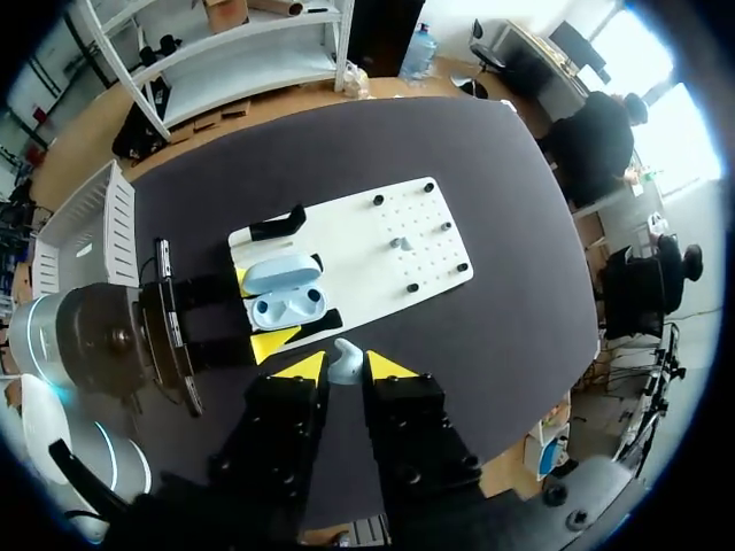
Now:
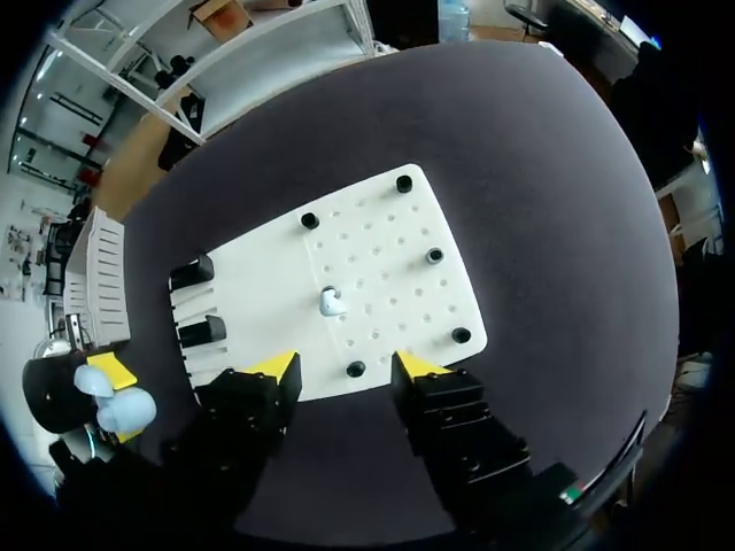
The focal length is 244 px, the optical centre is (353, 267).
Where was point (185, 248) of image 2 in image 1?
[248, 210]
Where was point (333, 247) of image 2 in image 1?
[391, 217]
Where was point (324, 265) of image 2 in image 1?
[387, 227]
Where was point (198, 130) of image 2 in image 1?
[162, 117]
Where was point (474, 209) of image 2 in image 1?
[460, 205]
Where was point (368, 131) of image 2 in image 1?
[401, 152]
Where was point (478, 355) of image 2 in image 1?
[470, 280]
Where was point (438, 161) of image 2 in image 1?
[444, 177]
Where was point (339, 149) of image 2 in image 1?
[385, 160]
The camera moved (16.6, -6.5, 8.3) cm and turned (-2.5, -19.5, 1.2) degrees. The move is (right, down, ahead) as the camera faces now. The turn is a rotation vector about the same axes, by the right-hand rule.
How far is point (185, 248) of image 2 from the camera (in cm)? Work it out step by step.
In image 1: (248, 210)
Lens distortion: too large to triangulate
Depth ≈ 24.1 cm
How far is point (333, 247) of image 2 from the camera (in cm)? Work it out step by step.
In image 1: (391, 217)
Lens distortion: small
With the camera's turn undone = (391, 217) rotated by (2.5, 19.5, -1.2) degrees = (484, 197)
Parallax in x = 484 - 333 = 151 px
Pixels from centre = 484 - 353 = 131 px
Depth = (focal length · move right - pixels from centre · move ahead) / parallax = (244 · 16.6 - 131 · 8.3) / 151 = (4050.4 - 1087.3) / 151 = 2963.1 / 151 = 19.6 cm
